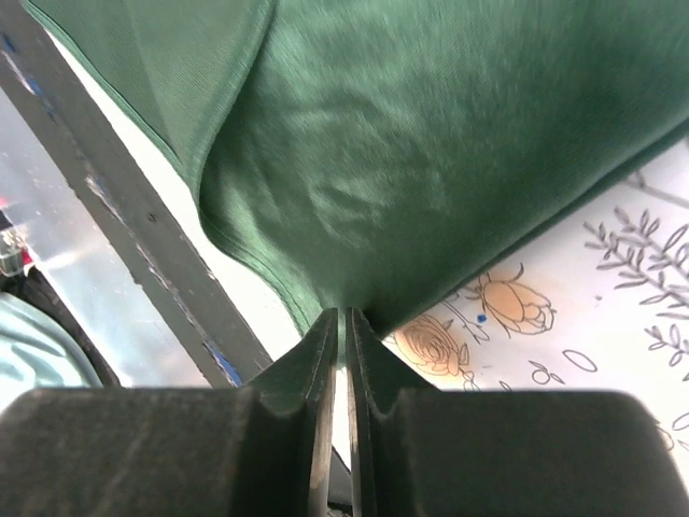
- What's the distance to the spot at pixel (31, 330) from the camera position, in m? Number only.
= 0.827
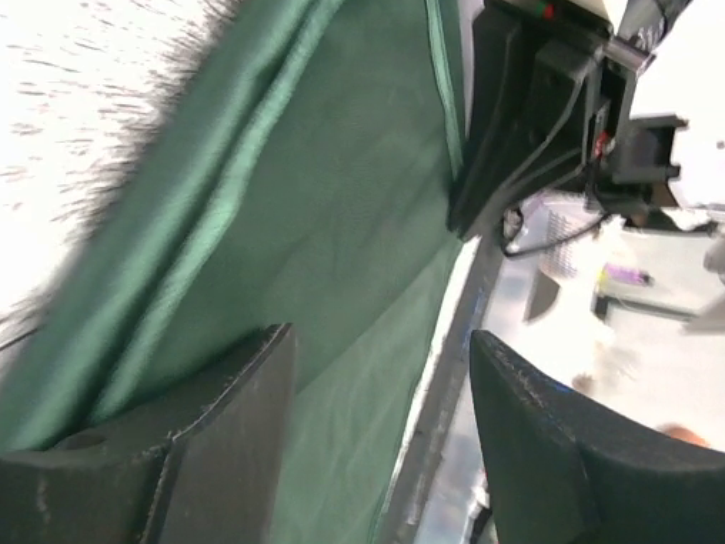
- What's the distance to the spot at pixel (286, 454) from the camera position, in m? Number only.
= 0.184
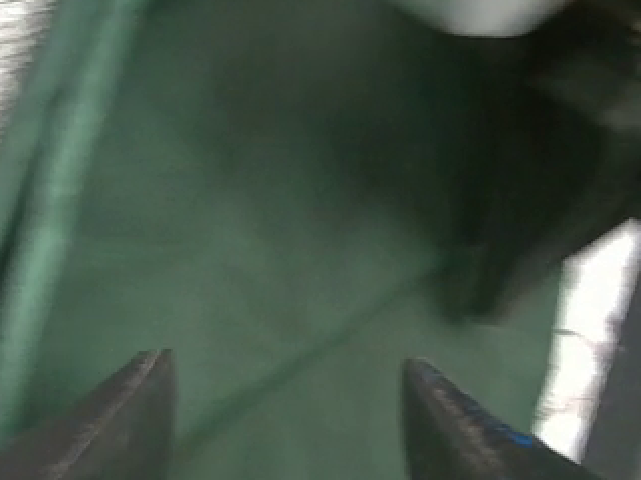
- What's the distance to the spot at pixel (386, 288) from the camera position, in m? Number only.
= 0.259
